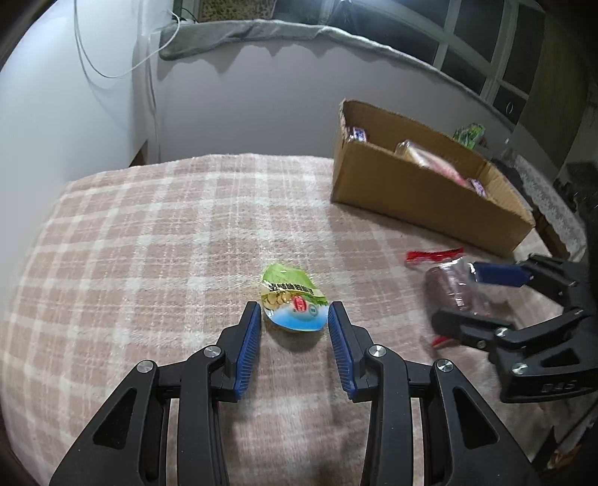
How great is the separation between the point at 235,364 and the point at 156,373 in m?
0.030

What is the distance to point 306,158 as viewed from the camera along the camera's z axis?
25.9 centimetres

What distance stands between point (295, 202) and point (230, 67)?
50.7 cm

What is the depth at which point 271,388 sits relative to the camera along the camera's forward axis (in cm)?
10.5

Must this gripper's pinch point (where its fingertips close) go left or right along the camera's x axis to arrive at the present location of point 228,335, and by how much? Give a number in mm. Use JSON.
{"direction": "left", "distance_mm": 28}

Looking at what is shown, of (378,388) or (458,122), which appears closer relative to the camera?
(378,388)

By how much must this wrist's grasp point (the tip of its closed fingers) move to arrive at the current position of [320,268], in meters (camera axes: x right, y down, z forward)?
(0.018, -0.021, 0.029)

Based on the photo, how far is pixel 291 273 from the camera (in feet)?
0.434

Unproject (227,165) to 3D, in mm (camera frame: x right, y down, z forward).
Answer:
(-70, -85, 220)

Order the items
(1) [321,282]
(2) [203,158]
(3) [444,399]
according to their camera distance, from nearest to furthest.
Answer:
(3) [444,399] < (1) [321,282] < (2) [203,158]

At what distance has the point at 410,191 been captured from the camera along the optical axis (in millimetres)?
176

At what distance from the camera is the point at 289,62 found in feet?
1.494

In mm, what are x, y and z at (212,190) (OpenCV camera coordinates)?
(-75, -53, 195)

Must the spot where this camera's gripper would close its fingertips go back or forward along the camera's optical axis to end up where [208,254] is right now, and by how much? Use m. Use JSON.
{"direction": "forward", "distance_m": 0.023}

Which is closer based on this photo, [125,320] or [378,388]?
[378,388]

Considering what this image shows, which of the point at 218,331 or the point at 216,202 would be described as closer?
the point at 218,331

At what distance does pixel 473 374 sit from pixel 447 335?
0.060m

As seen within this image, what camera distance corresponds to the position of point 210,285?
139mm

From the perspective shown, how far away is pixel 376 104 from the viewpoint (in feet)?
1.913

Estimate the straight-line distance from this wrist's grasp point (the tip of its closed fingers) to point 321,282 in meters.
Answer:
0.031

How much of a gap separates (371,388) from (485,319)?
0.268 feet

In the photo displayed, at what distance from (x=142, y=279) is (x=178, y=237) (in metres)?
0.043

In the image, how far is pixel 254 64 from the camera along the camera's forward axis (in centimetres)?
44.3

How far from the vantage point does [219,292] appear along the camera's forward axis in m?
0.137

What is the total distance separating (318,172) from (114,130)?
44.8 cm

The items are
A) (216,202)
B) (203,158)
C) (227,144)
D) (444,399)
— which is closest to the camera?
(444,399)

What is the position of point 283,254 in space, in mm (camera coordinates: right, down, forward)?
(-8, 4, 162)
